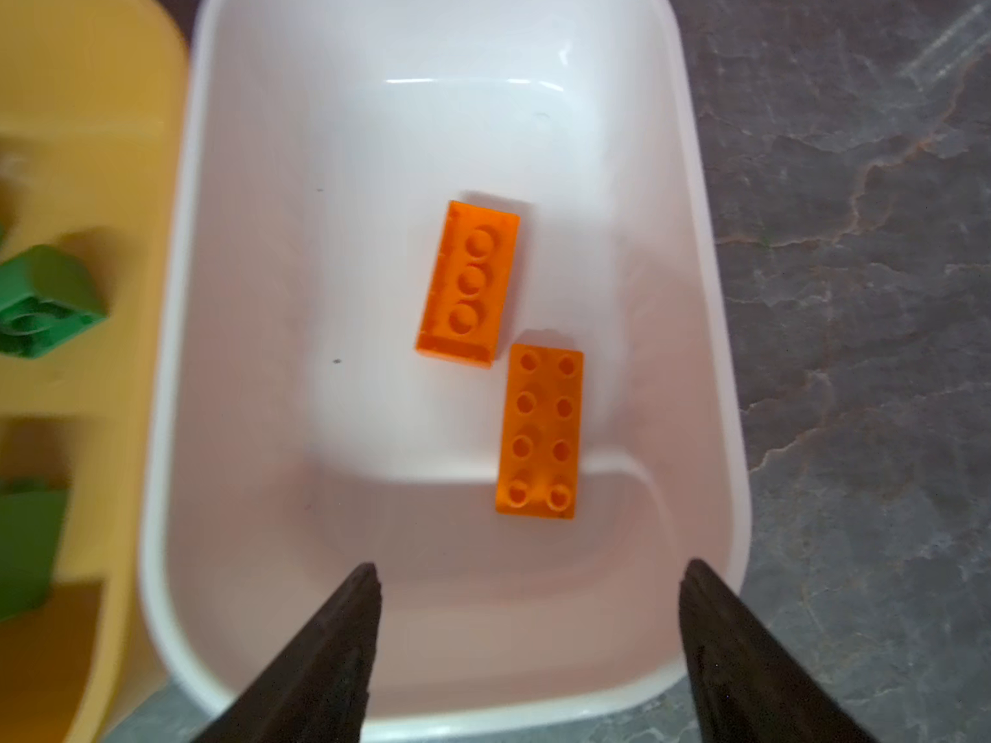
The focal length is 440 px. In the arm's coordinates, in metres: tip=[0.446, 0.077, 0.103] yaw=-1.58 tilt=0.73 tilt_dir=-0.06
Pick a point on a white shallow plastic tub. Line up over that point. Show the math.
White shallow plastic tub: pixel (312, 168)
Going straight down, the gripper lands at: (510, 535)
Gap right in the image ≈ -0.089 m
Gap up in the image ≈ 0.147 m
Image right, in the arm's axes = (cos(yaw), sin(yaw)) = (cos(-1.58), sin(-1.58)) = (-0.009, -1.000)
Image up, in the arm's axes = (-sin(yaw), cos(yaw)) = (1.000, -0.009)
Move = gap right × image right + gap up × image up = -0.089 × (-0.009, -1.000) + 0.147 × (1.000, -0.009) = (0.148, 0.088) m
Goal = tip + move = (0.446, 0.077) + (0.148, 0.088) = (0.594, 0.165) m
Length of the move = √(0.148² + 0.088²) = 0.172 m
Lined up already (within 0.02 m)? 0.172 ≥ 0.02, so no
